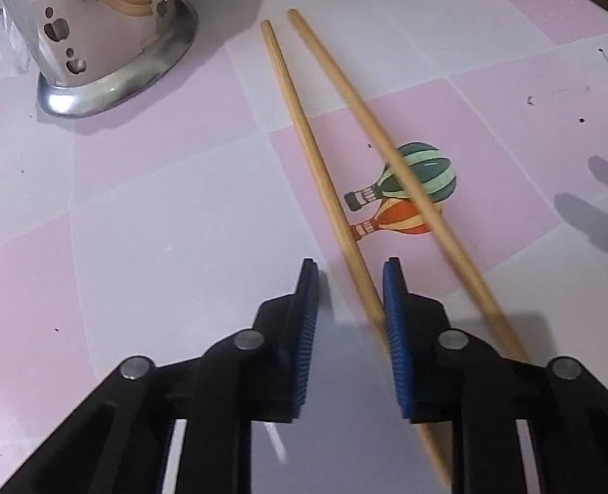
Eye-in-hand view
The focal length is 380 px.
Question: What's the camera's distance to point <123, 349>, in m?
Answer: The distance between the lens and point <123, 349> is 0.127 metres.

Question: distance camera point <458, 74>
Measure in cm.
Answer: The distance between the lens and point <458, 74> is 16.9 centimetres.

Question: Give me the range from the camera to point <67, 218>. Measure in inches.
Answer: In camera coordinates, point <67, 218> has a depth of 5.9 inches.

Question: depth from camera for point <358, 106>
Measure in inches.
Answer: From where the picture was taken, point <358, 106> is about 6.3 inches away.

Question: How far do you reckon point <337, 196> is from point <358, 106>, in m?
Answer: Point <337, 196> and point <358, 106> sit about 0.047 metres from each other.

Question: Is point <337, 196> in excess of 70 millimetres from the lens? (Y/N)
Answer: Y

